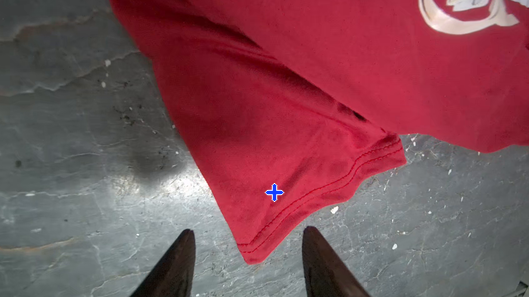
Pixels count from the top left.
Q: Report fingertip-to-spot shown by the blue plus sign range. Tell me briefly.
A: 2 in away.
